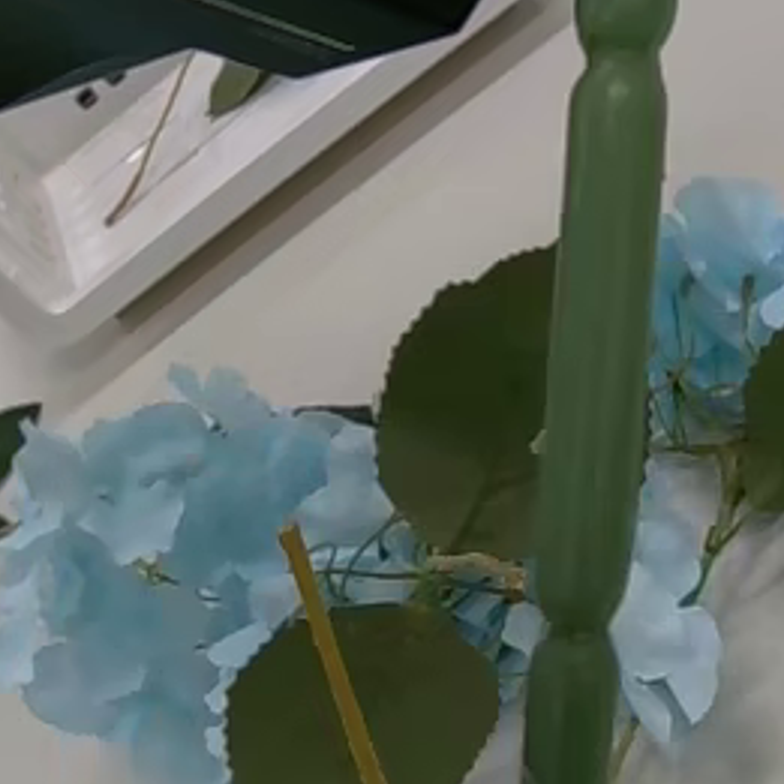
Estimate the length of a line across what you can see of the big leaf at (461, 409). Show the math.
True span ~ 8.1 cm
Opposite edges: (449, 549), (472, 283)
Span in the image = sqrt((472 - 449)**2 + (549 - 283)**2) = 267 px
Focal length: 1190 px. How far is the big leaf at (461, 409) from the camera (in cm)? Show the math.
Depth = focal length * true span / span in the image = 1190 * 8.1 / 267 = 36.1 cm
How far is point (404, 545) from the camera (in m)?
0.398
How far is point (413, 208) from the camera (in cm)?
60.5
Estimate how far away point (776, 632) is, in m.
0.378
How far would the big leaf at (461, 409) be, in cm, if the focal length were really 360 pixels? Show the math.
Depth = focal length * true span / span in the image = 360 * 8.1 / 267 = 10.9 cm
